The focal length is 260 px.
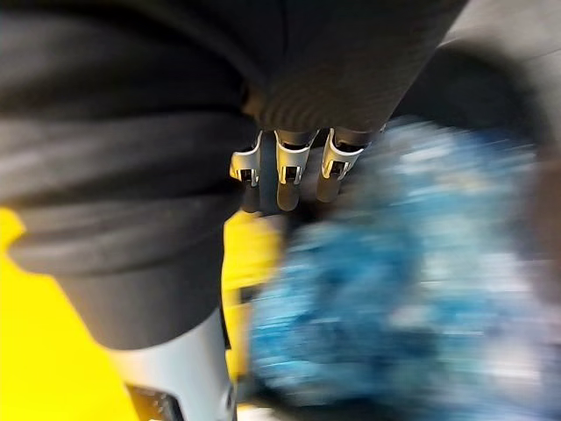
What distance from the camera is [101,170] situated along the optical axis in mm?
43

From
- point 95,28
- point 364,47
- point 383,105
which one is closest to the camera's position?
point 95,28

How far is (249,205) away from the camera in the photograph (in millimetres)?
159

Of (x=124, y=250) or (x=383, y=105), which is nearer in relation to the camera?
(x=124, y=250)

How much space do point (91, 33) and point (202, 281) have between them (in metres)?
0.05

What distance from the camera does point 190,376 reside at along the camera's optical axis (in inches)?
2.43

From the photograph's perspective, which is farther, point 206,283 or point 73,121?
point 206,283

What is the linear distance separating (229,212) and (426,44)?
56 mm

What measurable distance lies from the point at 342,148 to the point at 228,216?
0.282ft

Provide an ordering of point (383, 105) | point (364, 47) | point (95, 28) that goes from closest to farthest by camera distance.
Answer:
1. point (95, 28)
2. point (364, 47)
3. point (383, 105)

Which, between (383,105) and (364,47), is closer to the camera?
(364,47)

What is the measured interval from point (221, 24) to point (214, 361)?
70mm

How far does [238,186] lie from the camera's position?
0.206 feet

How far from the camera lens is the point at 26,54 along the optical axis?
0.107ft

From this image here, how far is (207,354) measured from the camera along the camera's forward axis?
64mm

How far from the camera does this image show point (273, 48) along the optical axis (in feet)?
0.17

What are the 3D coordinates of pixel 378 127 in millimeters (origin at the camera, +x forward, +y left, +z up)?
(86, -34, 31)

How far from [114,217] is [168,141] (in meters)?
0.02

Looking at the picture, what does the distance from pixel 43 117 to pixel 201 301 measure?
1.71 inches

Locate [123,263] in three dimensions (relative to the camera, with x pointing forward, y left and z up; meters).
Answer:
(0.049, 0.028, -0.008)

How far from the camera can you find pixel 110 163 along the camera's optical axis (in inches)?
1.69

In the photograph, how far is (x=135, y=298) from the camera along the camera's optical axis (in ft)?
0.17

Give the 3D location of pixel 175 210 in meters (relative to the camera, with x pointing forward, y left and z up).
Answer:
(0.051, 0.019, 0.002)
